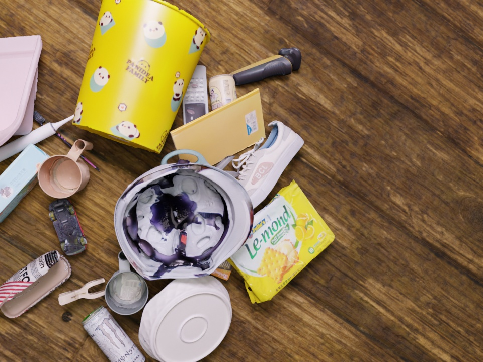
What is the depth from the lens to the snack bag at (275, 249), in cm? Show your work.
Opposite edges: (241, 276), (314, 208)
True span across the line of sight ≈ 21.6 cm
Span in the image = √((314 − 241)² + (276 − 208)²) = 100 px
Focal length ≈ 460 px
Distance = focal length × true span / span in the image = 460 × 21.6 / 100 = 99.4 cm
